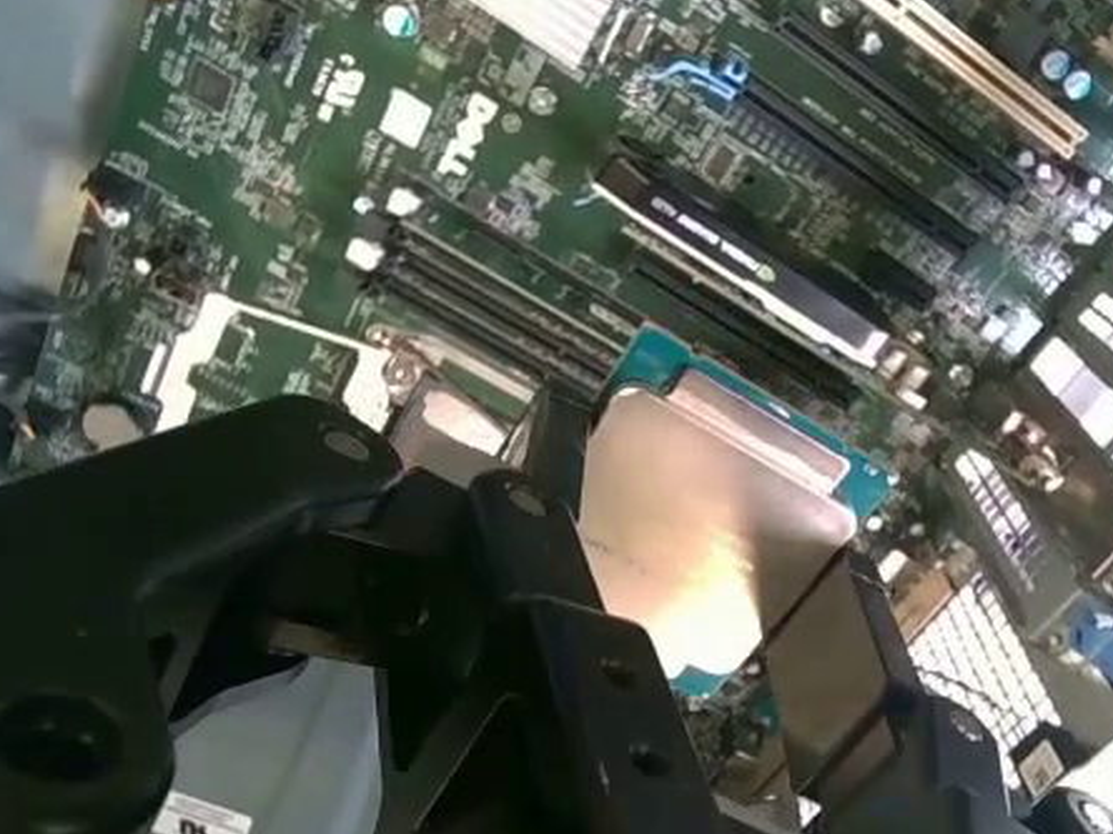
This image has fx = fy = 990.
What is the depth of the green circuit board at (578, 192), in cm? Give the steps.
True span ~ 30.5 cm
Endpoints: (112, 163), (1073, 224)
Span in pixels = sqrt((1073 - 112)**2 + (224 - 163)**2) = 963 px
Depth = focal length * true span / span in pixels = 990 * 30.5 / 963 = 31.4 cm
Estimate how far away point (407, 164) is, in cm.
30.8
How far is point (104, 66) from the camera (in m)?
0.31
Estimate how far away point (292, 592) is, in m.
0.10
